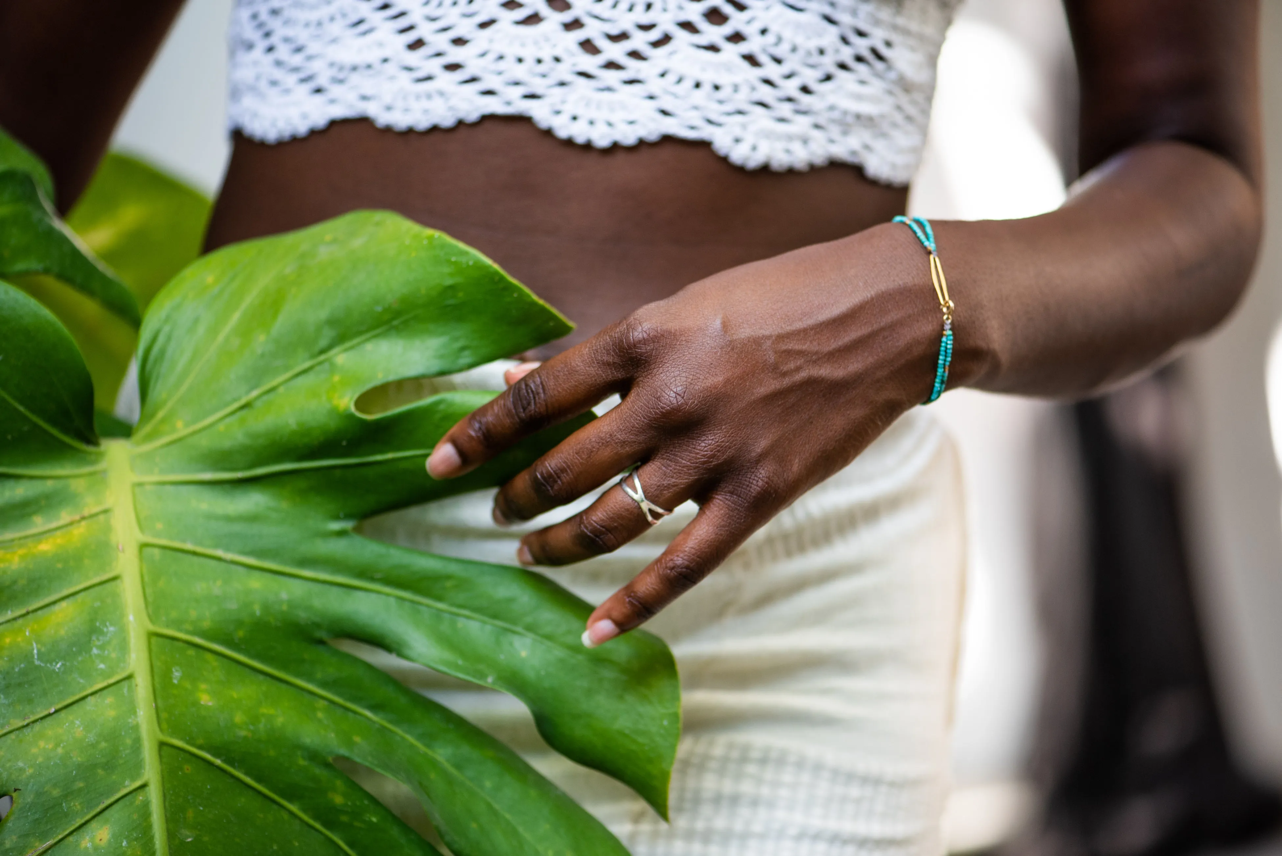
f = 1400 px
**Question:** How long do you think the turquoise beaded bracelet at x=941, y=295 is, in centimeters?
**Answer:** 6.0

